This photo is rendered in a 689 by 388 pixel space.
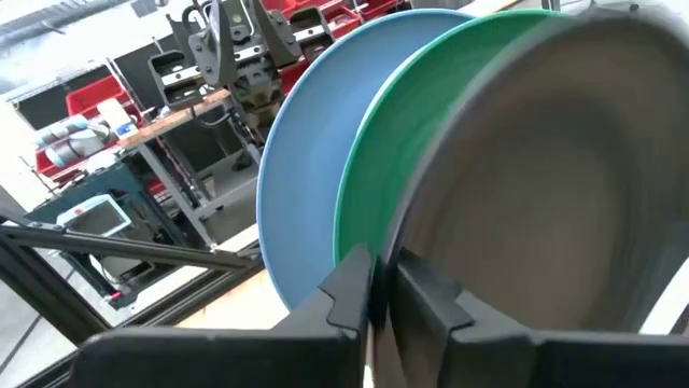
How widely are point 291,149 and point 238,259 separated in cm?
36.6

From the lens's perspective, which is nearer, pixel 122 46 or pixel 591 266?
pixel 591 266

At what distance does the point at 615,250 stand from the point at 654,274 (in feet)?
0.09

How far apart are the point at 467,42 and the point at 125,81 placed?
12.624ft

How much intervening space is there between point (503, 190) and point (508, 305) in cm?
5.1

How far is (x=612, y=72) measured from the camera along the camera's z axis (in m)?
0.13

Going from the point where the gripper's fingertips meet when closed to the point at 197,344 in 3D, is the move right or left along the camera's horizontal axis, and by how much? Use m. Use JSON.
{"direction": "left", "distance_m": 0.025}

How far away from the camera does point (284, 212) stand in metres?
0.22

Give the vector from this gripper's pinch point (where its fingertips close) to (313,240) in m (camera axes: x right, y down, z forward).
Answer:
(-0.031, 0.011, 0.116)

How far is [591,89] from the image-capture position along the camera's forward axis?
129mm

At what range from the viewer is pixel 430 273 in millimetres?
81

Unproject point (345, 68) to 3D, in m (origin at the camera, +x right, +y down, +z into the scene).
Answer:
(-0.001, -0.081, 0.221)

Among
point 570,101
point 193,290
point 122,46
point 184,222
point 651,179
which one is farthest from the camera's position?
point 122,46

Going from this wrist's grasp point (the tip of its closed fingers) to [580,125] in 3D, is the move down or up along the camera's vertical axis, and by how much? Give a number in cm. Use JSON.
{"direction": "up", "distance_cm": 4.6}

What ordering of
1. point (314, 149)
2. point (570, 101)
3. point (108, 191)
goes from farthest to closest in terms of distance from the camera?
point (108, 191) → point (314, 149) → point (570, 101)

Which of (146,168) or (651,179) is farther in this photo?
(146,168)

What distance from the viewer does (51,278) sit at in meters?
0.44

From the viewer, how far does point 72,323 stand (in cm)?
45.5

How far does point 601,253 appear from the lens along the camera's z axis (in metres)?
0.16

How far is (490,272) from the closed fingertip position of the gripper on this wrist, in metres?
0.06

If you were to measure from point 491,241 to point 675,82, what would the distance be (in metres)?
0.10

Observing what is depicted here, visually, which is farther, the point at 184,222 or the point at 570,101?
the point at 184,222

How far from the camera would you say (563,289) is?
0.16 metres

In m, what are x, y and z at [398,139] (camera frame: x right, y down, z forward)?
(0.029, -0.031, 0.192)

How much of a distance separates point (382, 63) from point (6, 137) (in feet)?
13.23

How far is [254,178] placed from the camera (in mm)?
2343

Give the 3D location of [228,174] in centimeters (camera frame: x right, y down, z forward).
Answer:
(-92.3, -16.3, 272.7)
